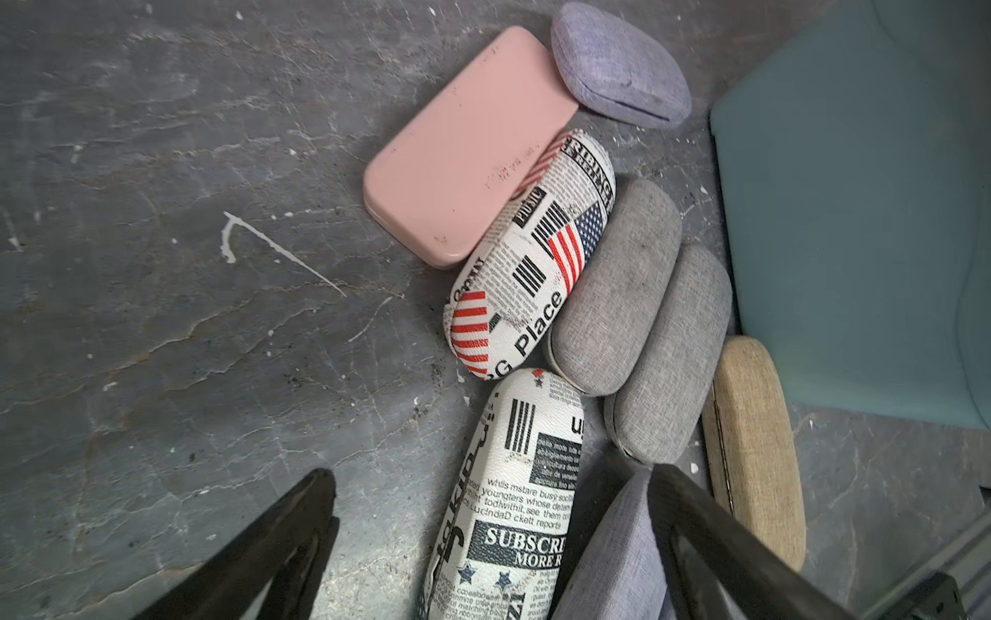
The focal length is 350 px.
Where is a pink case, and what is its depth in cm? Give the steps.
Pixel: (442, 179)
Edges: (430, 103), (515, 188)
Apparent size = √((515 − 430)² + (188 − 103)²) = 120 px
Real size ≈ 6.7 cm
Distance = focal length × real size ÷ apparent size = 350 × 6.7 ÷ 120 = 19.5 cm
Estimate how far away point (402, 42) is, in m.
0.23
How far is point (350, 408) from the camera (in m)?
0.18
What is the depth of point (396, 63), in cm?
23.0
